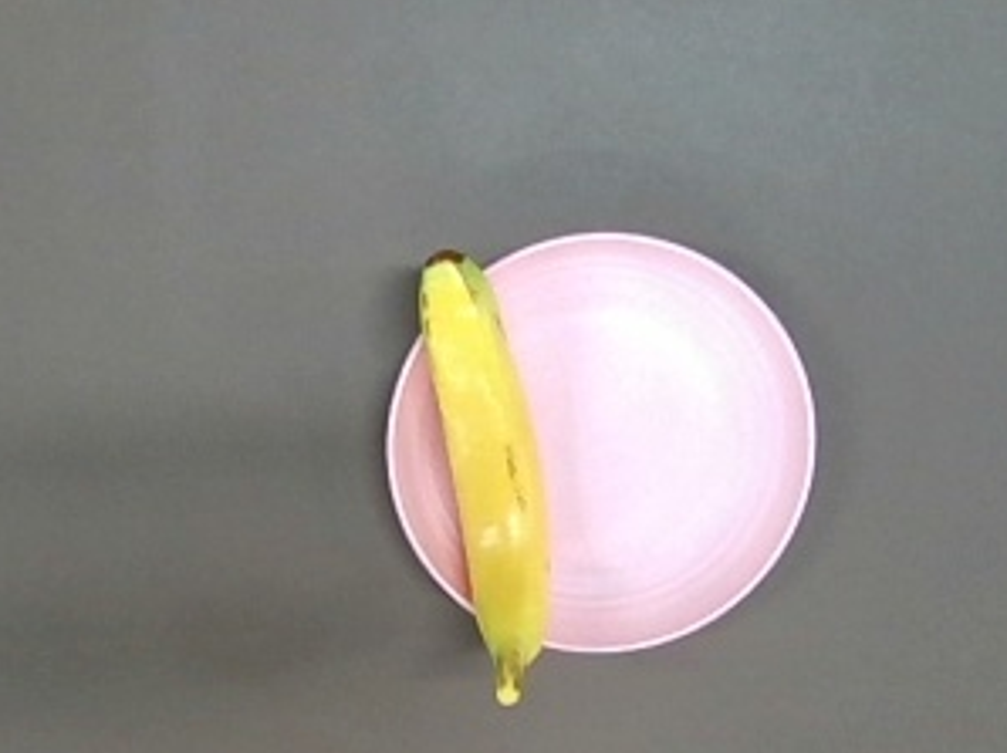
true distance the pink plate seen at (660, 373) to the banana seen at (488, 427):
98 millimeters.
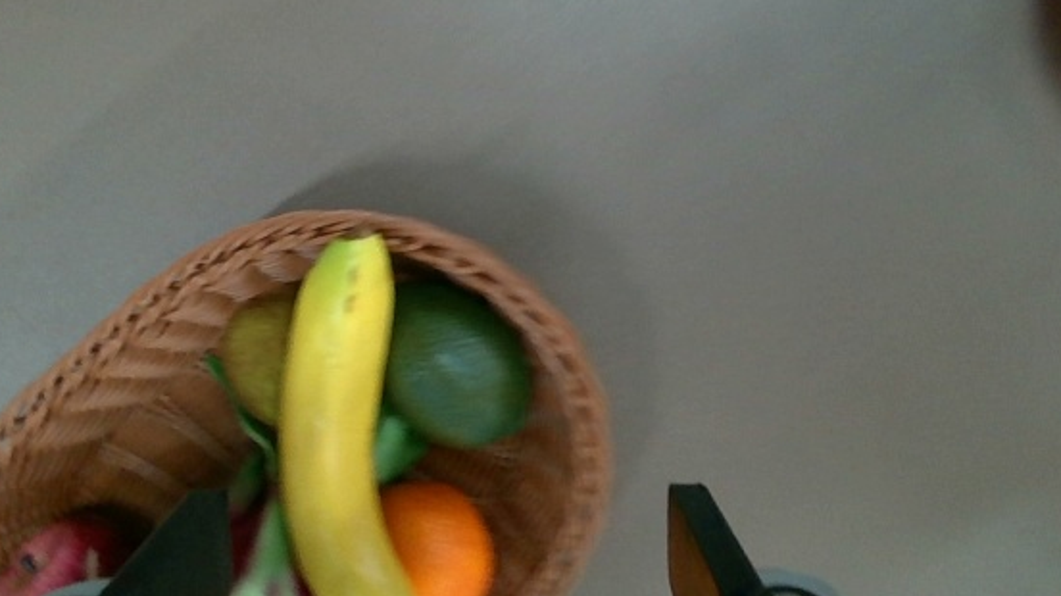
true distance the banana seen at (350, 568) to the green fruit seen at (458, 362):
95 millimeters.
